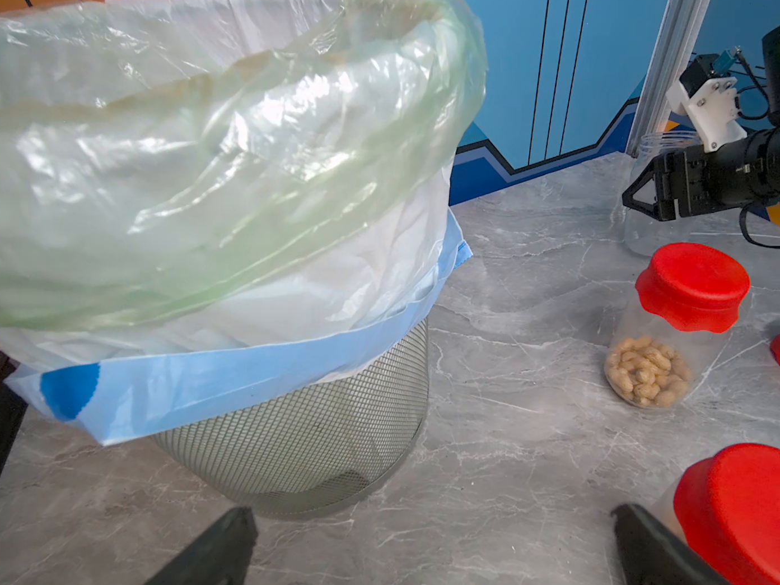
Report the distance the jar seen at (x=682, y=310) lies ahead of the fingertips along the gripper's heading. Roughly is fine. Reply in plain English.
Projected onto the approach axis, the distance from the fingertips to the jar seen at (x=682, y=310) comes to 19cm.
What lateral offset separates the red lid seen at (x=768, y=518) from the gripper's fingertips? Roughly is fine. Reply in plain English.
Measured left/right from the fingertips, the red lid seen at (x=768, y=518) sits 15cm right.
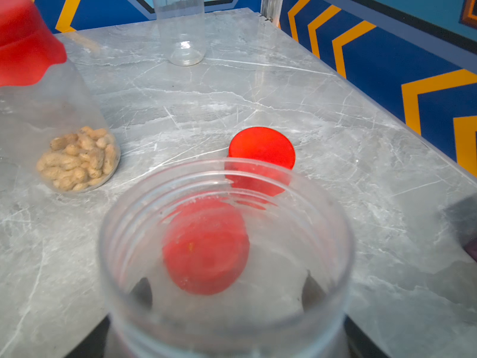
Report the distance the red lid seen at (x=3, y=47) lies ahead of the fingertips along the gripper's heading. Roughly is fine. Reply in plain English.
Projected onto the approach axis, the distance from the fingertips to the red lid seen at (x=3, y=47) comes to 6cm.
What lateral offset separates the jar seen at (x=267, y=308) from the gripper's fingertips? Roughly is fine. Reply in plain English.
Measured left/right from the fingertips, the jar seen at (x=267, y=308) sits 3cm right.
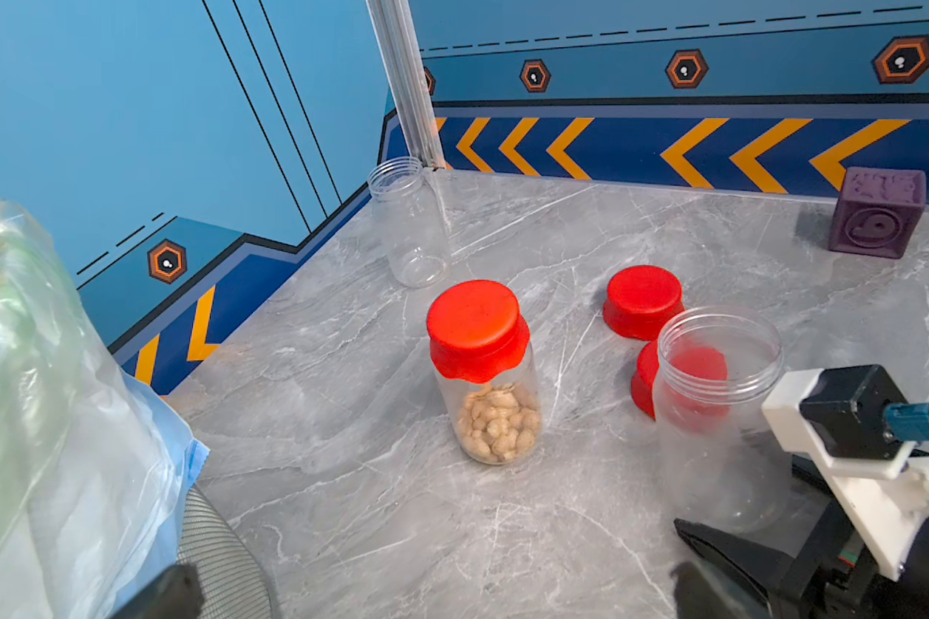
Report the distance the red lid seen at (x=478, y=329) lies ahead of the fingertips along the gripper's heading. Roughly is fine. Reply in plain English.
Projected onto the approach axis, the distance from the fingertips to the red lid seen at (x=478, y=329) comes to 22cm.
